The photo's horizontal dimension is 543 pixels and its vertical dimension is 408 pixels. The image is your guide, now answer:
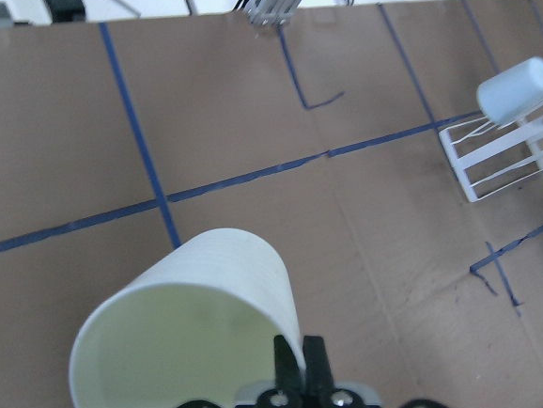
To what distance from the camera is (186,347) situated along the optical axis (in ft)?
0.659

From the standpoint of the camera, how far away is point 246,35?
63.0cm

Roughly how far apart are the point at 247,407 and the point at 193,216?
16.17 inches

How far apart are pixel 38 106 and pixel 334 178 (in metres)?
0.382

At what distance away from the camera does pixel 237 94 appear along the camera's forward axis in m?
0.595

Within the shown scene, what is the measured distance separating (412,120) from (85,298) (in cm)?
56.5

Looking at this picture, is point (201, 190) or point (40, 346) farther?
point (201, 190)

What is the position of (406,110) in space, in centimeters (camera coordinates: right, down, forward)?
(22.5, -15.6, 73.0)

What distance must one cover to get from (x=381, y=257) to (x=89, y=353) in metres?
0.509

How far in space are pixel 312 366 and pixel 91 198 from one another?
1.322ft

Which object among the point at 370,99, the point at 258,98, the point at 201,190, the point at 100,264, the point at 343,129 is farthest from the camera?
the point at 370,99

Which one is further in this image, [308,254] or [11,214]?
[308,254]

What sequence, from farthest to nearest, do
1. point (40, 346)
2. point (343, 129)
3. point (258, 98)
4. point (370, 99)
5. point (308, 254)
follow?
1. point (370, 99)
2. point (343, 129)
3. point (258, 98)
4. point (308, 254)
5. point (40, 346)

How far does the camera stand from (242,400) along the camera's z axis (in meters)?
0.121

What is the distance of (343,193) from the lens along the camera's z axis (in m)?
0.621

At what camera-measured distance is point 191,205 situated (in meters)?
0.520

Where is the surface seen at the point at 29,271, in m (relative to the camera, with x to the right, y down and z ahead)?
(-0.238, 0.066, 0.428)

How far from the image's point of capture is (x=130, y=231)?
1.577 ft

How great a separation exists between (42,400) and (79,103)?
313mm

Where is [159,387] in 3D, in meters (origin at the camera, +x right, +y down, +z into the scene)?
(-0.047, 0.076, 0.181)

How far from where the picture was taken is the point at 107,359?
0.549ft

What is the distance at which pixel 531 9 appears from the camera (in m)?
1.004
